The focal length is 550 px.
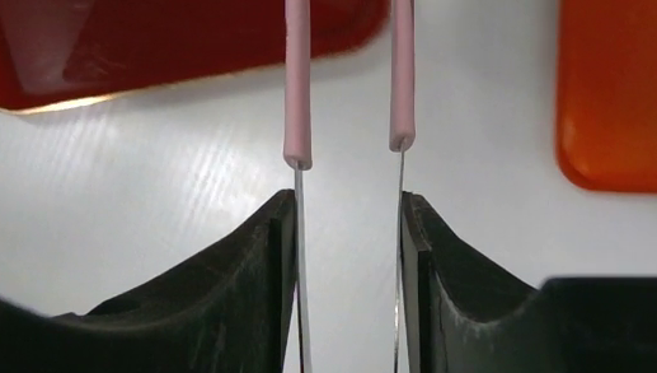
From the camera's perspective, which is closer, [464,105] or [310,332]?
[464,105]

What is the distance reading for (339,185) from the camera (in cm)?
32.4

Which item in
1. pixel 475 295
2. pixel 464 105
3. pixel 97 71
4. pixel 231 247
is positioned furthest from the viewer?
pixel 97 71

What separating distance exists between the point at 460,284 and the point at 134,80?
281 millimetres

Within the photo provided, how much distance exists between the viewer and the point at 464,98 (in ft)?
0.984

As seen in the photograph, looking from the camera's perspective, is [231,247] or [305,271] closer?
[231,247]

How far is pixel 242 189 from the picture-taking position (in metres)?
0.332

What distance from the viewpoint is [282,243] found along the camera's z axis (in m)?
0.120

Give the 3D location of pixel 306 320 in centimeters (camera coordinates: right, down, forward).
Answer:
(-1.3, 8.1, 35.0)

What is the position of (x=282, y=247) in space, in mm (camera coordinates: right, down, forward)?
(-10, 13, 120)

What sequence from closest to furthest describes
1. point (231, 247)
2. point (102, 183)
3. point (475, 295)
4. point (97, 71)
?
point (475, 295) < point (231, 247) < point (97, 71) < point (102, 183)

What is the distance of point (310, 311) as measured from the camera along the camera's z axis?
0.348m

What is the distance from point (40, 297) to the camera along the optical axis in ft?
1.218

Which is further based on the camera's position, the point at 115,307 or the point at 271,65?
the point at 271,65

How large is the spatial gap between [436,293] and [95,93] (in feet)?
0.965

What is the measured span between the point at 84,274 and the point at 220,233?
0.306 ft

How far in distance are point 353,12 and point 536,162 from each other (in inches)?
5.21

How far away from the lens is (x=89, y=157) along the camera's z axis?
0.340m

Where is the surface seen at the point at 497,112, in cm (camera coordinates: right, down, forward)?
(9.4, -4.1, 29.9)

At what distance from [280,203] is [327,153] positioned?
0.609 ft

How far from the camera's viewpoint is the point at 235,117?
0.321m

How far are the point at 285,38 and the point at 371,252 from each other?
134mm

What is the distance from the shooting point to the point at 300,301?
347 millimetres
